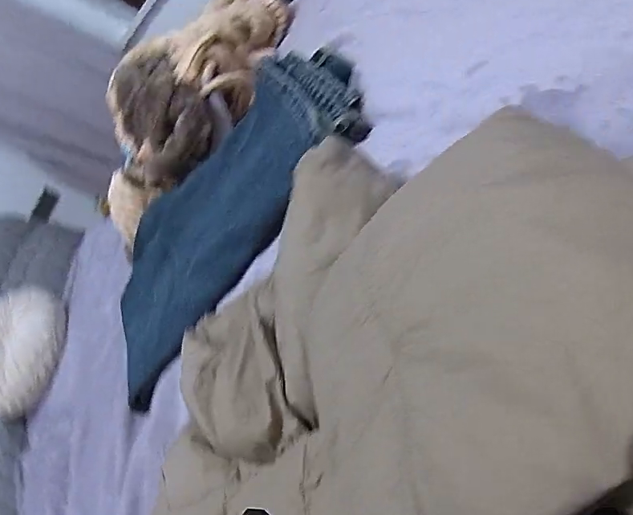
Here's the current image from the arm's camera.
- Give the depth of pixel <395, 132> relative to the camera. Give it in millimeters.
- I'd estimate 382 mm.
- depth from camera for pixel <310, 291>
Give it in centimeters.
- Depth: 25.1 cm.
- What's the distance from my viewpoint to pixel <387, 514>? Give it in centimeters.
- 13.2 cm from the camera.
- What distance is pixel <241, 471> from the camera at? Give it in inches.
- Around 12.4 in.
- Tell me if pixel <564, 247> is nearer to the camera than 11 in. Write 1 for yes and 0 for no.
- 1
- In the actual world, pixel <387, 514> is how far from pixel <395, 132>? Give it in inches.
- approx 12.1 in
